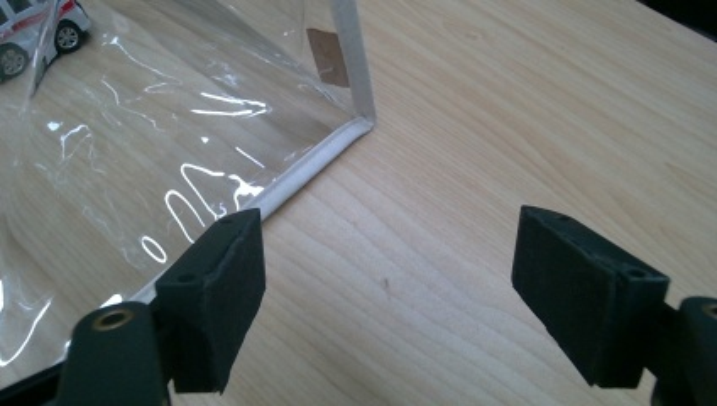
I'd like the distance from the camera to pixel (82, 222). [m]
about 0.16 metres

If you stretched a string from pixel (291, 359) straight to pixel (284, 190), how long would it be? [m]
about 0.08 metres

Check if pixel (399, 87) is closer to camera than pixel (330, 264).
no

